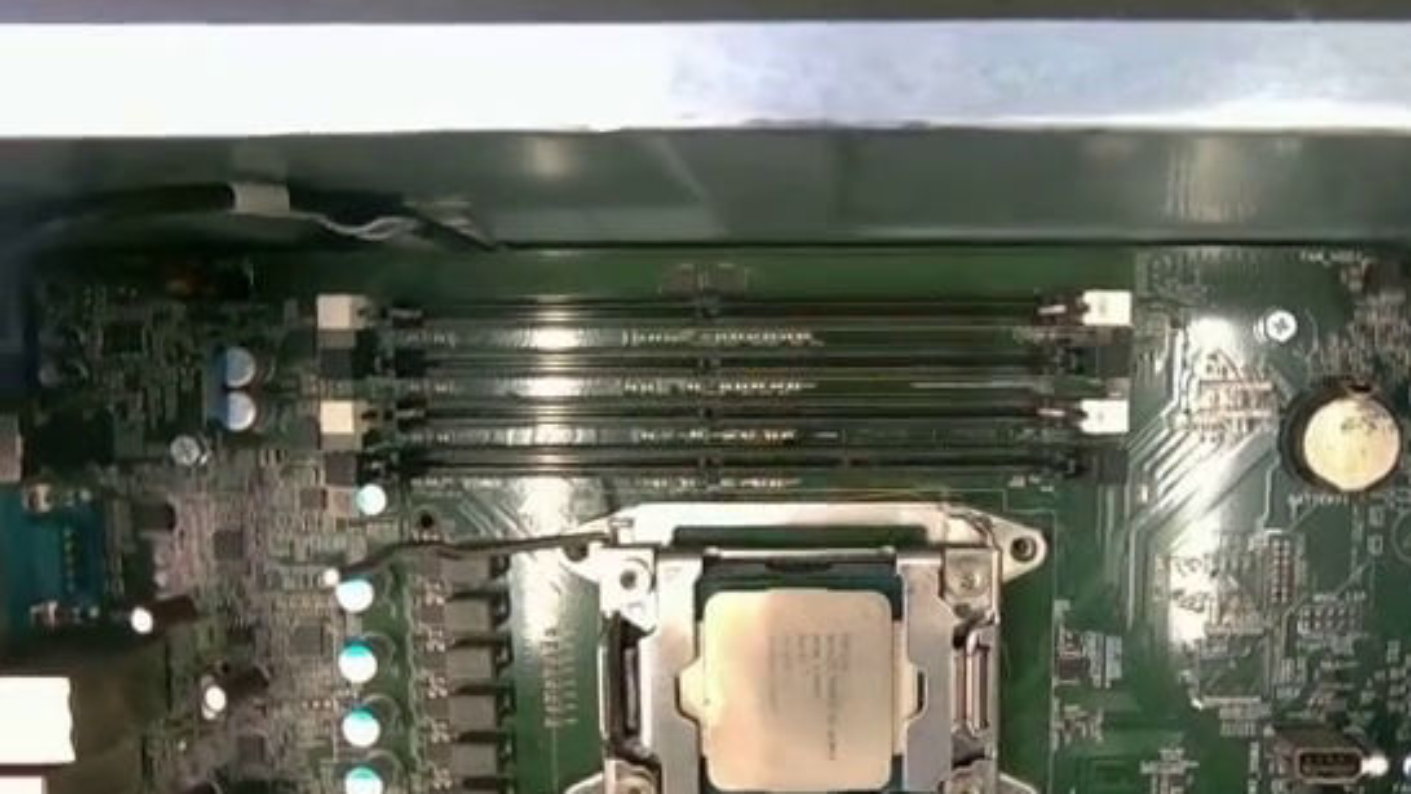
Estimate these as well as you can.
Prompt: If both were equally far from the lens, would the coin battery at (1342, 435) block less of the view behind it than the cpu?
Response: yes

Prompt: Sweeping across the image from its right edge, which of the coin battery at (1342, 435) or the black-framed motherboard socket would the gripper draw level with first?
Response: the coin battery

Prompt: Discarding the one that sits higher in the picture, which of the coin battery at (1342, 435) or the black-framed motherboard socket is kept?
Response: the black-framed motherboard socket

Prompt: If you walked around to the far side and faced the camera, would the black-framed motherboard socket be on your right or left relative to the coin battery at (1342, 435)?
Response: right

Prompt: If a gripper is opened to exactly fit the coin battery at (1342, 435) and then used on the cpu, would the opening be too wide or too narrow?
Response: too narrow

